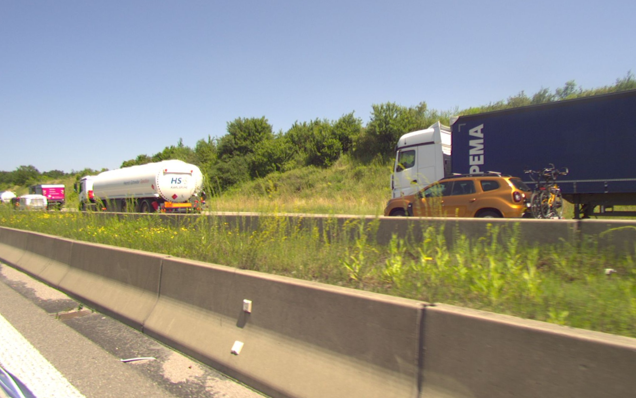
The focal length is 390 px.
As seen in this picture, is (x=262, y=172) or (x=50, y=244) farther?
(x=262, y=172)

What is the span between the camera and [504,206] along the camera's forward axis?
9601 mm

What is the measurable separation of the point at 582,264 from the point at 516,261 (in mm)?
466

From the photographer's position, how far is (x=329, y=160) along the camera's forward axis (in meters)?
39.6

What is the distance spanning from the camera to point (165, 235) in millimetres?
6919

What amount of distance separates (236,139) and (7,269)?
43204 millimetres

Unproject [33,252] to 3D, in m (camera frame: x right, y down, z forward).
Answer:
(-6.26, 1.14, 8.96)

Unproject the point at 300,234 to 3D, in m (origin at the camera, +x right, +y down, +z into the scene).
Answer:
(-0.24, 0.47, 5.47)

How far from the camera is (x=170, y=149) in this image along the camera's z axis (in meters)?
71.5

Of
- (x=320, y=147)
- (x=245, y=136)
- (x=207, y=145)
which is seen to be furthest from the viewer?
(x=207, y=145)

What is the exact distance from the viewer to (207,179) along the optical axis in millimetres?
5592

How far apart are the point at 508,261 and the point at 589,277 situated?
709 mm

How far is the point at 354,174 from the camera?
3574cm

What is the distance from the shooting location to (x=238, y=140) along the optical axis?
51008 millimetres

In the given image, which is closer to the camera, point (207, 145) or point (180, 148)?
point (207, 145)

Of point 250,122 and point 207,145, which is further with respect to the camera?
point 207,145

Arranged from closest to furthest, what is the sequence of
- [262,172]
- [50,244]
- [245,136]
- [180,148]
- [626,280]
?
[626,280], [50,244], [262,172], [245,136], [180,148]

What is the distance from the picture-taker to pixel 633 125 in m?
10.8

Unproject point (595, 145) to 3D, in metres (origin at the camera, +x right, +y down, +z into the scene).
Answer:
(8.24, -1.53, 11.39)

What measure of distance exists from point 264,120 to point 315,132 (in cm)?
1014

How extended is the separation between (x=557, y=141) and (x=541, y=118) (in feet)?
2.97

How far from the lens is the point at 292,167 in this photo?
43599mm

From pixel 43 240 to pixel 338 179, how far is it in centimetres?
2943
